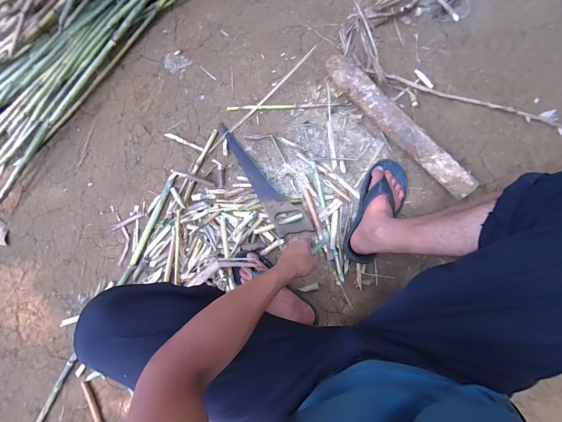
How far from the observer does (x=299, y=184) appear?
2.413ft

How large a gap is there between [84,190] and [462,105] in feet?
3.894

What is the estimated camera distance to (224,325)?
337 mm

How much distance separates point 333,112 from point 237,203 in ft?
1.265

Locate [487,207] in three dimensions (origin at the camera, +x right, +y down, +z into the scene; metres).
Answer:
(0.325, -0.006, 0.404)

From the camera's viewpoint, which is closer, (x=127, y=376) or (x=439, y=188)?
(x=127, y=376)

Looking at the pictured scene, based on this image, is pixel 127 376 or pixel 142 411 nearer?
pixel 142 411

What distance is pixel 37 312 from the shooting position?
0.856 m

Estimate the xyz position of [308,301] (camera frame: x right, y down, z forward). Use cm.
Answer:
(7.5, 24.7, 69.5)

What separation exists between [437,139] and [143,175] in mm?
879

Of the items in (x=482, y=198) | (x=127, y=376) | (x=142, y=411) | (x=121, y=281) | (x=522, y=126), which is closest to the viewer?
(x=142, y=411)

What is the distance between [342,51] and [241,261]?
67.8 centimetres

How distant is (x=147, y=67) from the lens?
855 millimetres

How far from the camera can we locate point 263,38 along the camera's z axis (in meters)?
0.798

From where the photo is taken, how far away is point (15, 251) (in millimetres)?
885

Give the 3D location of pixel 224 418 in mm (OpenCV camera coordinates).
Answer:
(-83, 304, 375)

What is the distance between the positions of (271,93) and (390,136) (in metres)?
0.366

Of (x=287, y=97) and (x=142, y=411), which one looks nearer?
(x=142, y=411)

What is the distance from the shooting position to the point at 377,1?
0.729 meters

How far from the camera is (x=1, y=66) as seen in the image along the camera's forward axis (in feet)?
2.875

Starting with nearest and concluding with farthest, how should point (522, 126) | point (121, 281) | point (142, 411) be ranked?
point (142, 411), point (522, 126), point (121, 281)

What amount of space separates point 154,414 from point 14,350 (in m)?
1.027

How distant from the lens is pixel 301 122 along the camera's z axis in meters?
0.760
